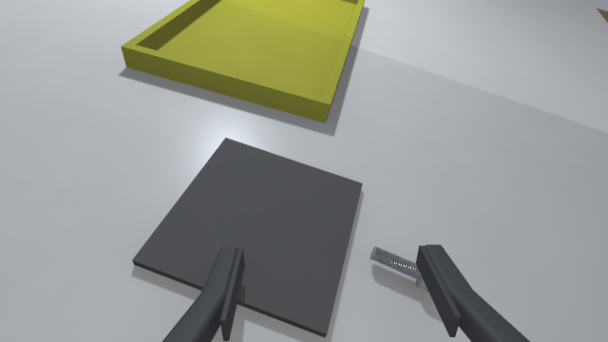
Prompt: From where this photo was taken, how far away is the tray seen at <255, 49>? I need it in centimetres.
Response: 31.5

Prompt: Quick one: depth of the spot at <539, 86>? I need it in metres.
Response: 0.368

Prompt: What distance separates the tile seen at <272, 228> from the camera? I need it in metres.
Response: 0.179

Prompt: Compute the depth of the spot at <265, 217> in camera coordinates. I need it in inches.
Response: 7.2

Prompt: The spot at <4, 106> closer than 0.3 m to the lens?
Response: Yes.

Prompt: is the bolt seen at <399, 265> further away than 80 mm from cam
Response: Yes.

